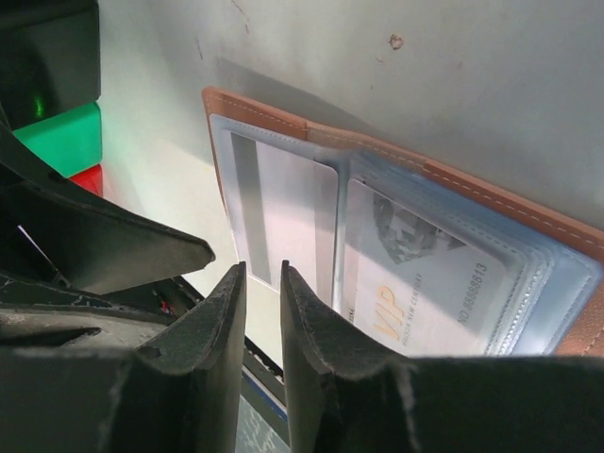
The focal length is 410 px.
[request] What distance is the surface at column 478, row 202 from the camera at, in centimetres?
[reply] 11.3 centimetres
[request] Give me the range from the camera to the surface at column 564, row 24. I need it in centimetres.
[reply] 8.3 centimetres
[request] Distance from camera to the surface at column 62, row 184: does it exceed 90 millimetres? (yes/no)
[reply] yes
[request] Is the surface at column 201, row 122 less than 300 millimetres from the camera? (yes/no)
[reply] yes
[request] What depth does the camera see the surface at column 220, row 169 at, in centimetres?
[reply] 17.8 centimetres
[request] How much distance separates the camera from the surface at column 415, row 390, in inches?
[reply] 1.3 inches
